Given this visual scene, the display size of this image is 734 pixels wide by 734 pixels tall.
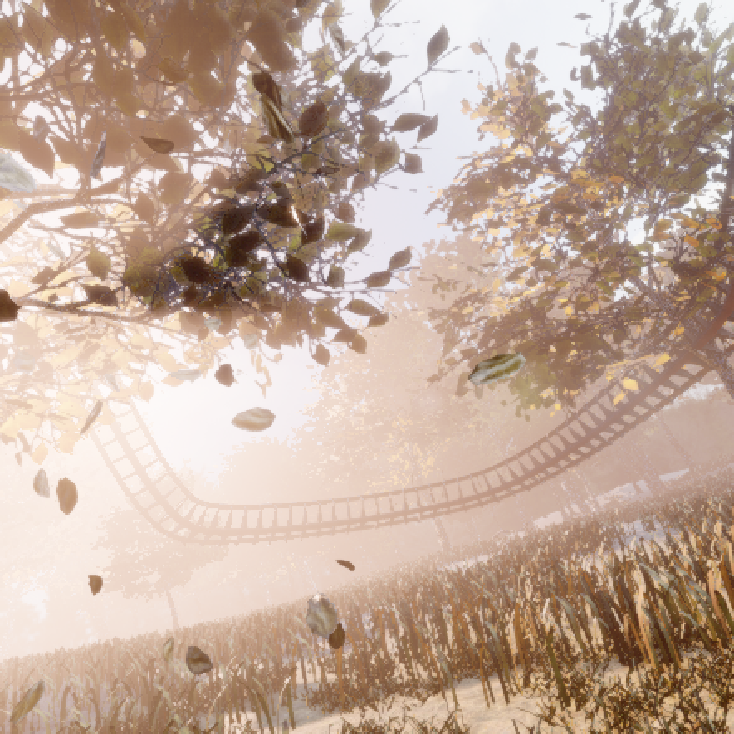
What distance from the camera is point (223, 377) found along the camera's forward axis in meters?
4.38

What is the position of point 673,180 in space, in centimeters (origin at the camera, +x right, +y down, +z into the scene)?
(1055, -634, 1865)

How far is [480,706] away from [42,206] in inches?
331

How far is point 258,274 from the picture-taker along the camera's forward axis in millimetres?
7408

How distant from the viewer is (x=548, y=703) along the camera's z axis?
6.93 metres

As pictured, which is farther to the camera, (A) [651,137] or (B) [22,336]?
(A) [651,137]

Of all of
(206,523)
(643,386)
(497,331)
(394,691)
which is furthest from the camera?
(206,523)

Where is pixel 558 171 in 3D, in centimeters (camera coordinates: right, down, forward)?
(718, -720, 2035)

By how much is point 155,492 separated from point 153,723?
17630mm

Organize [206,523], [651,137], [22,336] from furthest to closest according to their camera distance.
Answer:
[206,523] → [651,137] → [22,336]

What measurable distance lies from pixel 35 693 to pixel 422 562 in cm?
4482

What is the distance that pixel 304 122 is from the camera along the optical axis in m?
5.58

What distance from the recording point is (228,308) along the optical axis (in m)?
7.98

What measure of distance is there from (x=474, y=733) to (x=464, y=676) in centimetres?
286

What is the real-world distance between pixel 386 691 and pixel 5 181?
9864mm

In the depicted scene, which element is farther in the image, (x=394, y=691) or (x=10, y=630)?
(x=10, y=630)

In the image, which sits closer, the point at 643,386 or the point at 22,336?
the point at 22,336

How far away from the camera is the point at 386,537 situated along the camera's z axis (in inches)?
2854

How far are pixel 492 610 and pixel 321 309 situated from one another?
7038 mm

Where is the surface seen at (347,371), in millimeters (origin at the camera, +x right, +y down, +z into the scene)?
(-1915, 632, 54019)

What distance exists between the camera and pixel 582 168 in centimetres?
1903

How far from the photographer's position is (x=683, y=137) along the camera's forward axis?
60.0 feet

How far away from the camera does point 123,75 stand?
4469 mm
